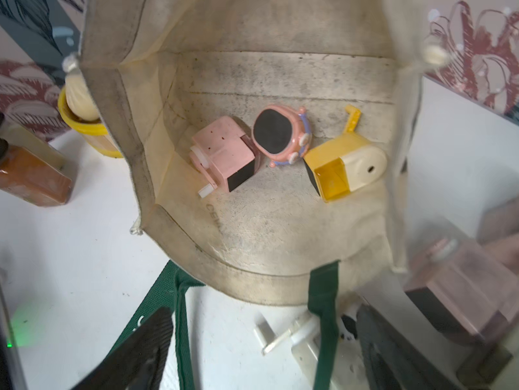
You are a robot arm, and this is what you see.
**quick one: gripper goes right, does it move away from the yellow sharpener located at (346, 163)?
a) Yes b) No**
b) No

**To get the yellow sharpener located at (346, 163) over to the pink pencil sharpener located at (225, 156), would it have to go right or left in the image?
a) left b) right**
a) left

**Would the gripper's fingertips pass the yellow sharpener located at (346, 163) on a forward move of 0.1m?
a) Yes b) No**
b) No

